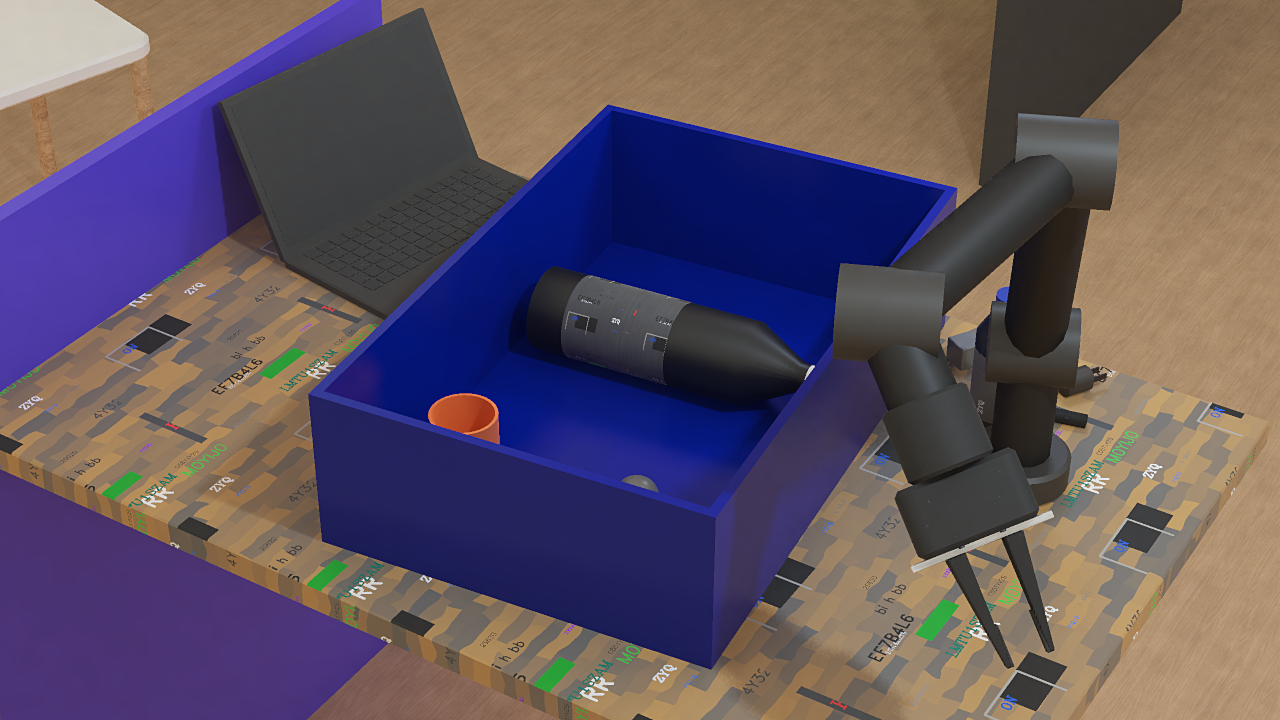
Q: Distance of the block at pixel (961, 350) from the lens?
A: Around 2.41 m.
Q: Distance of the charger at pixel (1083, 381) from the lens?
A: Around 2.37 m.
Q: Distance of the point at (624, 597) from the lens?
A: Around 2.05 m.
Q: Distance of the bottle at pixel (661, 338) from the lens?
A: Around 2.34 m.
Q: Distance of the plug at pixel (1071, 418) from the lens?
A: Around 2.33 m.
